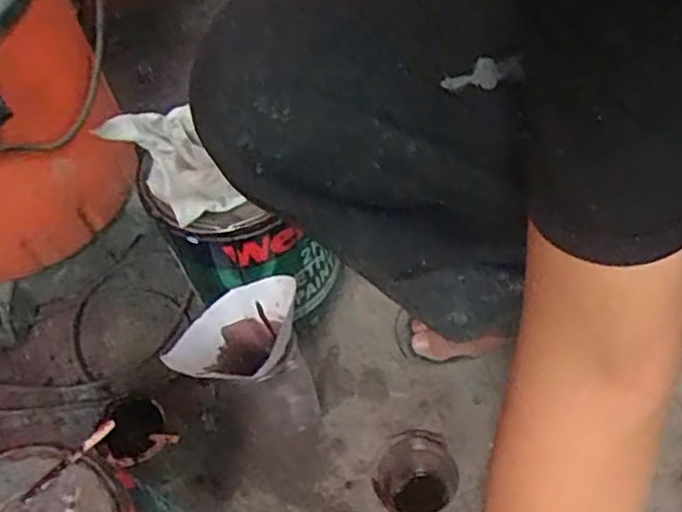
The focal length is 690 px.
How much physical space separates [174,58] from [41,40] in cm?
38.9

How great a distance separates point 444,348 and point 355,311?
0.402 ft

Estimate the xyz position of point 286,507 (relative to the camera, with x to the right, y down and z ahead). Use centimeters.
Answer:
(-5.2, 24.6, 66.5)

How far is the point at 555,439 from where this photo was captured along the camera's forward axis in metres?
0.313

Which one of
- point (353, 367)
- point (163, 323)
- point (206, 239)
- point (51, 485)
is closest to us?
point (51, 485)

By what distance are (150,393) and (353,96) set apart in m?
0.475

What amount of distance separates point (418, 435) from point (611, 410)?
0.291 metres

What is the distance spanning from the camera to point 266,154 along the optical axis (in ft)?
1.206

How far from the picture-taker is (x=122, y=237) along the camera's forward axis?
860 millimetres

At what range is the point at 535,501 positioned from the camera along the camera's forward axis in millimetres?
322

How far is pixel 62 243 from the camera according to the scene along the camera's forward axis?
78.9 cm

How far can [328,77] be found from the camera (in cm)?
35.3

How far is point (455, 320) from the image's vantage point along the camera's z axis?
0.629 meters

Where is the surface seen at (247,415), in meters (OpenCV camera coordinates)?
(-0.096, 0.166, 0.716)

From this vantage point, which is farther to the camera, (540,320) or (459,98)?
(459,98)

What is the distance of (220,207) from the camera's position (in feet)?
1.995

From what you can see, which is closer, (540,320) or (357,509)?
(540,320)

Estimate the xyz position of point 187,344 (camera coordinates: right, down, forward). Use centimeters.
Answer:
(-14.1, 8.4, 65.0)

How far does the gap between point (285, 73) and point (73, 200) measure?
482 mm

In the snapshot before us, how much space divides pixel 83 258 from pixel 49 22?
0.883ft

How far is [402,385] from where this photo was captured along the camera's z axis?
2.355ft

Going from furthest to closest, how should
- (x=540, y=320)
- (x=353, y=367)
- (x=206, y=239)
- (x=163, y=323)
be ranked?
(x=163, y=323) > (x=353, y=367) > (x=206, y=239) > (x=540, y=320)

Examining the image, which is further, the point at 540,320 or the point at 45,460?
the point at 45,460
